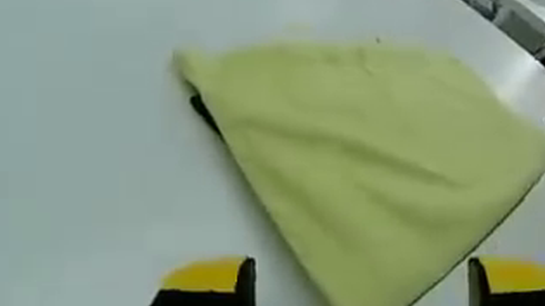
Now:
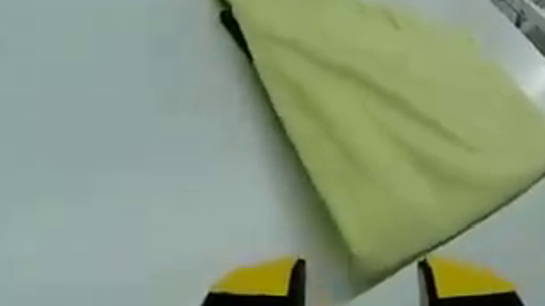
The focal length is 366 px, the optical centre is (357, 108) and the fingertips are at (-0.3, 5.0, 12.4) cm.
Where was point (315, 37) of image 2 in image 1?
[288, 105]
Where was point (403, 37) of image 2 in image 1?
[379, 78]
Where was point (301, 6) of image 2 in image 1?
[272, 73]
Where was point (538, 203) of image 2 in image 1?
[531, 210]
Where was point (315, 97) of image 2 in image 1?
[294, 173]
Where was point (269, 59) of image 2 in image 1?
[244, 141]
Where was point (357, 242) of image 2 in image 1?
out of view
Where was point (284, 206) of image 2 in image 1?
[273, 287]
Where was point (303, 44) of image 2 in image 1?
[278, 119]
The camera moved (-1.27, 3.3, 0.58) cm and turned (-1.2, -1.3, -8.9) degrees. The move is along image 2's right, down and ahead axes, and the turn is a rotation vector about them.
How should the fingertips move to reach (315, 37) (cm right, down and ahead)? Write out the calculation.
In image 1: (288, 105)
Lens distortion: small
Corrected for the turn = (288, 105) rotated by (1.2, 1.3, 8.9) degrees = (298, 87)
Parallax in y = 87 − 37 = 50 px
Pixels from centre = 87 − 108 = -21 px
Depth = (focal length × move down − pixels from centre × move ahead) ÷ parallax = (366 × 3.3 − (-21) × 0.58) ÷ 50 = (1207.8 − (-12.18)) ÷ 50 = 1219.98 ÷ 50 = 24.4 cm
Right of the camera ≈ -2.9 cm
Down from the camera ≈ -4.9 cm
Offset = (right, down, depth) − fingertips = (-2.9, -4.9, 24.4) − (-0.3, 5.0, 12.4) = (-2.6, -9.9, 12.0) cm
Between the fingers? no
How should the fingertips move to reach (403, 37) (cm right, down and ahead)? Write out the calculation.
In image 1: (379, 78)
Lens distortion: small
Corrected for the turn = (379, 78) rotated by (1.2, 1.3, 8.9) degrees = (392, 75)
Parallax in y = 75 − 37 = 38 px
Pixels from centre = 75 − 108 = -33 px
Depth = (focal length × move down − pixels from centre × move ahead) ÷ parallax = (366 × 3.3 − (-33) × 0.58) ÷ 38 = (1207.8 − (-19.14)) ÷ 38 = 1226.94 ÷ 38 = 32.3 cm
Right of the camera ≈ 4.2 cm
Down from the camera ≈ -6.5 cm
Offset = (right, down, depth) − fingertips = (4.2, -6.5, 32.3) − (-0.3, 5.0, 12.4) = (4.5, -11.5, 19.9) cm
Between the fingers? no
